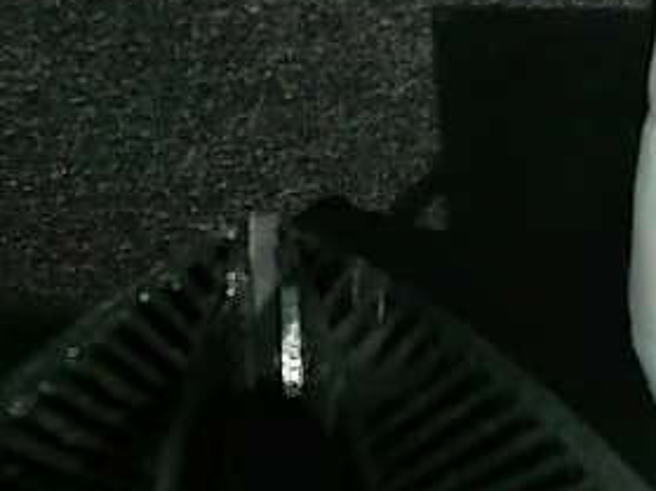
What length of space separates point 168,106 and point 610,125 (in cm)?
6.1

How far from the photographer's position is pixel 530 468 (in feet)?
0.306

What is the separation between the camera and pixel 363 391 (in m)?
0.105

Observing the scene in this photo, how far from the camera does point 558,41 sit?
140 mm

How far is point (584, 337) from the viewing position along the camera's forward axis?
0.166 meters

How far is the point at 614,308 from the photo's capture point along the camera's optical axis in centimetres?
16.2

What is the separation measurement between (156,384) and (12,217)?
58mm

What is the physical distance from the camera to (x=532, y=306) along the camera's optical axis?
0.163 m

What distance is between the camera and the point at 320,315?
117mm

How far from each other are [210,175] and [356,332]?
0.149 ft

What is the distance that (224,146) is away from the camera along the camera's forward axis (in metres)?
0.147

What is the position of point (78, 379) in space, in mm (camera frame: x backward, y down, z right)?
(-104, 12, -23)

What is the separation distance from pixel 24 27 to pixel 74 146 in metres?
0.018

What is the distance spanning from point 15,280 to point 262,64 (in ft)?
0.165

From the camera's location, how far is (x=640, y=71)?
0.143 metres

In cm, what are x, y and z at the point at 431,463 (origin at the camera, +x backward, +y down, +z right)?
(-9.6, 1.9, 0.9)

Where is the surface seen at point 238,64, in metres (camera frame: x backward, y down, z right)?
(-0.140, -0.024, -0.012)
